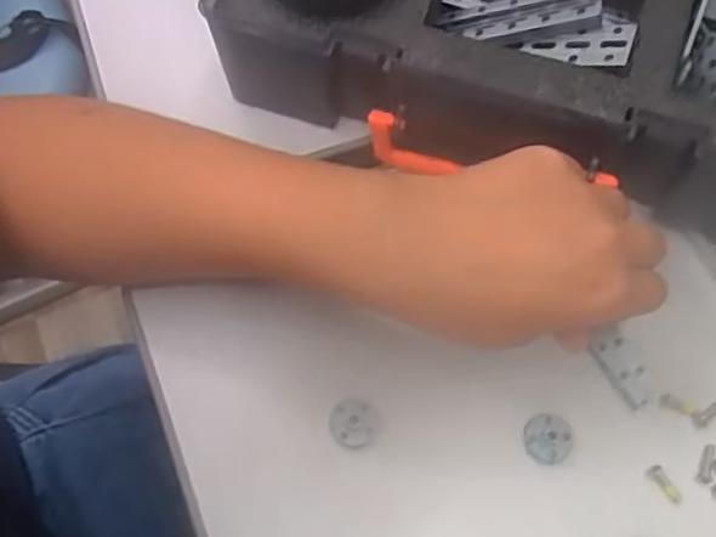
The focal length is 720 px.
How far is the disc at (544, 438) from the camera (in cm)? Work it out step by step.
Edge pixels: (547, 412), (547, 465)
Physical size ≈ 2.4 cm
Size in pixels = 465 − 412 = 53 px
Depth = focal length × physical size / size in pixels = 720 × 2.4 / 53 = 32.6 cm
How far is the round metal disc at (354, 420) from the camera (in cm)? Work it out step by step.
Edge pixels: (351, 397), (351, 448)
Physical size ≈ 2.3 cm
Size in pixels = 448 − 397 = 51 px
Depth = focal length × physical size / size in pixels = 720 × 2.3 / 51 = 32.5 cm
